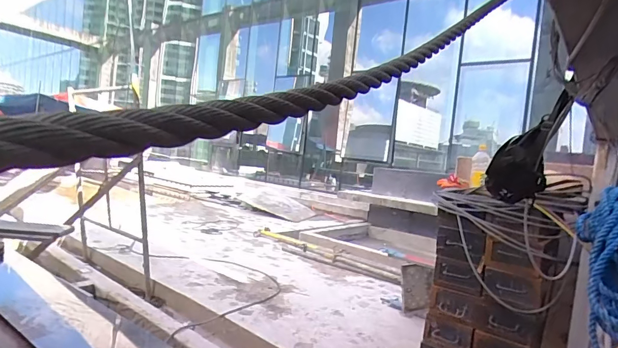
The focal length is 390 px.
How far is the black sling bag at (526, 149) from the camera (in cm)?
123.9
